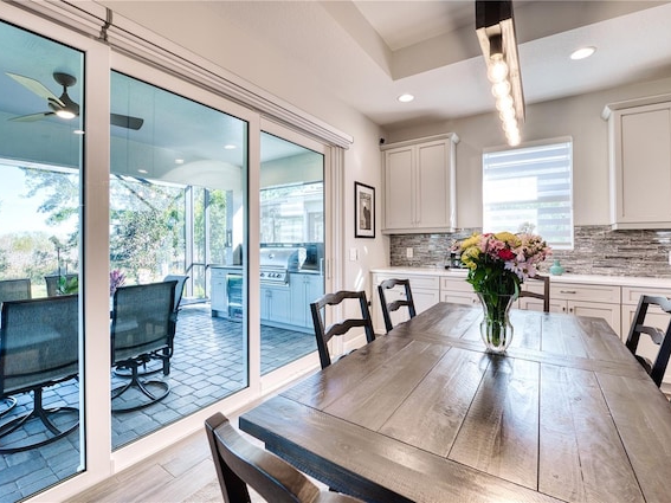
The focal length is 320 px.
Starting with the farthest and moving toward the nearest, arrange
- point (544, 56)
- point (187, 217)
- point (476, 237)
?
1. point (544, 56)
2. point (187, 217)
3. point (476, 237)

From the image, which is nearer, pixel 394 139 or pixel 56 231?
pixel 56 231

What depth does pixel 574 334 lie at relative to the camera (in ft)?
5.73

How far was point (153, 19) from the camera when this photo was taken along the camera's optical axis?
178 centimetres

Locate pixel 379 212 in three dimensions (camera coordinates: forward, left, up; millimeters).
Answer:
(4231, -562, 510)

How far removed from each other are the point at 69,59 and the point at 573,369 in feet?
8.71

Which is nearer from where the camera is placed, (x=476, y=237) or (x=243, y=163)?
(x=476, y=237)

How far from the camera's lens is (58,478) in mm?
1540

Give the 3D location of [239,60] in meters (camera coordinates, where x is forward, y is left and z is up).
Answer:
(2.30, 0.69, 1.37)

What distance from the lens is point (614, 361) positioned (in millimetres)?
1355

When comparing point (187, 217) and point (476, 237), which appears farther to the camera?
point (187, 217)

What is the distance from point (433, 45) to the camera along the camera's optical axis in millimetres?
2849

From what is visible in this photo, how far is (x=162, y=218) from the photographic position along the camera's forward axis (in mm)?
2052

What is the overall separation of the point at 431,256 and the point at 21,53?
13.0 feet

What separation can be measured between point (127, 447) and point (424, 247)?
3582mm

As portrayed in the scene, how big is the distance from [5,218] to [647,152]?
4.54 meters

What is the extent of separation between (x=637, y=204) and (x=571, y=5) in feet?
5.85

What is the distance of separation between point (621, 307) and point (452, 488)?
3.01 m

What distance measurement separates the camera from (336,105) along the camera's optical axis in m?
3.41

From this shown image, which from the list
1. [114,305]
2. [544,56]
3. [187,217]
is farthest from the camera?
[544,56]

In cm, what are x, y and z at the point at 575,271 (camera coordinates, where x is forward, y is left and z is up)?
(342, -247, -21)

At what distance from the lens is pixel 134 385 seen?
2089 mm

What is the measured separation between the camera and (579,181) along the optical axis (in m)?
3.43
